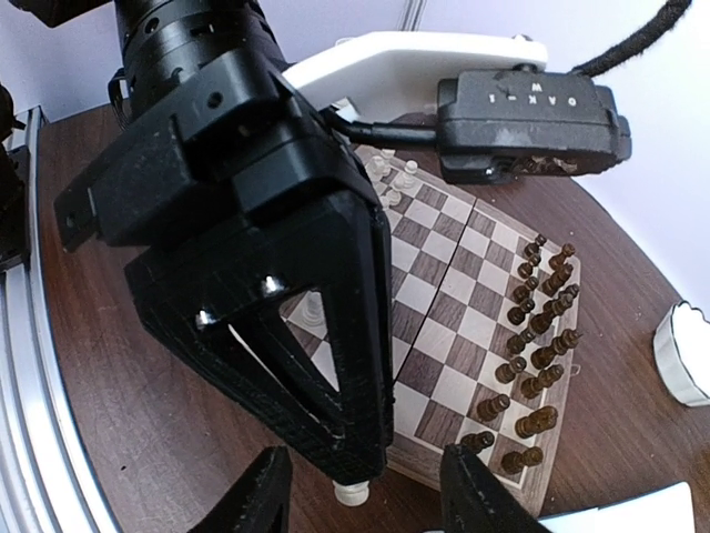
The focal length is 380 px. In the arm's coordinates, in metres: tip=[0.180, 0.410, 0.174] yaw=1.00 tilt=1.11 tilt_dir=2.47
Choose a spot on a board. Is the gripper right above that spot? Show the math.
Board: at (457, 247)
Going straight down, the gripper lands at: (366, 465)
Gap right in the picture ≈ 0.115 m
Gap up in the picture ≈ 0.215 m
Picture right, in the arm's axes = (cos(yaw), sin(yaw)) = (cos(1.00), sin(1.00)) = (0.540, 0.841)
Picture up, in the arm's axes = (-sin(yaw), cos(yaw)) = (-0.841, 0.540)
Move = gap right * picture right + gap up * picture up = 0.115 * (0.540, 0.841) + 0.215 * (-0.841, 0.540) = (-0.119, 0.213) m
Goal = tip + move = (0.180, 0.410) + (-0.119, 0.213) = (0.061, 0.623) m
Distance to move = sqrt((-0.119)^2 + 0.213^2) = 0.244 m
Lined up (within 0.02 m)? 0.244 >= 0.02, so no
